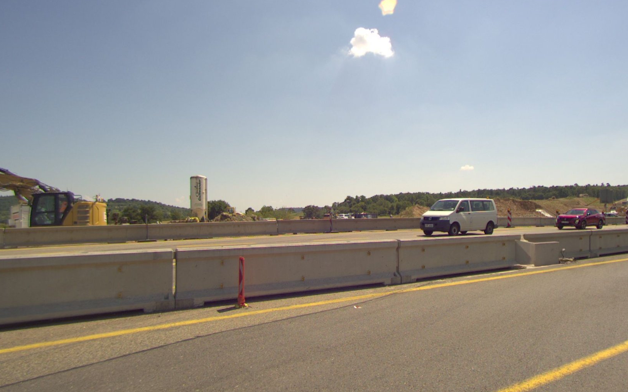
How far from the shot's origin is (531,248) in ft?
31.9

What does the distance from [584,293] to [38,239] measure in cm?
1888

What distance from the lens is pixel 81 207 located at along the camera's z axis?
20497mm

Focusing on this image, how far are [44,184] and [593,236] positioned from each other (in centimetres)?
2550

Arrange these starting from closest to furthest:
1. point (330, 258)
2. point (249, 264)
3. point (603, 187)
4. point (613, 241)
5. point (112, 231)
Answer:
point (249, 264), point (330, 258), point (613, 241), point (112, 231), point (603, 187)

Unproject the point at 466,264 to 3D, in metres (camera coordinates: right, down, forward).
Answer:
(3.33, 1.44, 8.17)

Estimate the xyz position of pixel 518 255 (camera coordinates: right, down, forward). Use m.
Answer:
(5.08, 1.42, 9.30)

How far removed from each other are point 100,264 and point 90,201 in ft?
60.4

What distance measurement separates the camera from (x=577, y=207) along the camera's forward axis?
28.9m

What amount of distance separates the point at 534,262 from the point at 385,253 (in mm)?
4583

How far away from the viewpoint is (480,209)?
20452 millimetres

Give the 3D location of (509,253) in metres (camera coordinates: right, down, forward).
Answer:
(4.78, 1.34, 9.14)

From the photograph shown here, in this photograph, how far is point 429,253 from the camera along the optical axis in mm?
7721

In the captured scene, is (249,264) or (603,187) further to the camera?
(603,187)

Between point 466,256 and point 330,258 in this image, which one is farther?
point 466,256

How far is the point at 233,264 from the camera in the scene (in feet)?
18.9

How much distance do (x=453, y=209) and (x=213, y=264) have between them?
16.2m

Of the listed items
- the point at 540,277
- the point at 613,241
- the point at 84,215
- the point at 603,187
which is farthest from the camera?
the point at 603,187

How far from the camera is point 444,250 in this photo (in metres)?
7.97

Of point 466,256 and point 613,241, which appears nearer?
point 466,256

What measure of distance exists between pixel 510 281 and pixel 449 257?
138cm

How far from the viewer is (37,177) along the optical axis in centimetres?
2084

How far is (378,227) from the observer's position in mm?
22867
